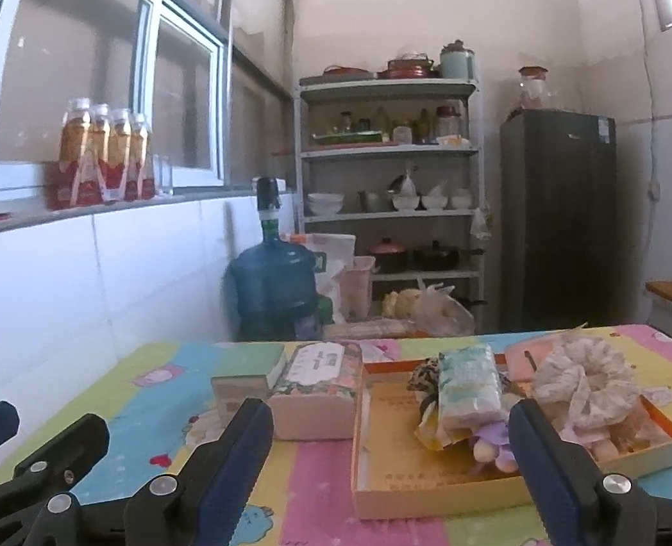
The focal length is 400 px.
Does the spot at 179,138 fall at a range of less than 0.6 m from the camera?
No.
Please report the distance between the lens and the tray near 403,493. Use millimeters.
Around 246 mm.
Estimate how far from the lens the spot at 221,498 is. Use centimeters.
I'd say 8.1 cm.
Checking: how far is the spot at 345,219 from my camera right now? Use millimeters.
Around 2141 mm.
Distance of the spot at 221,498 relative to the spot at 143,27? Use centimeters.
approx 108.0 cm
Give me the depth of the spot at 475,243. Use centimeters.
It's 213.2 cm away.
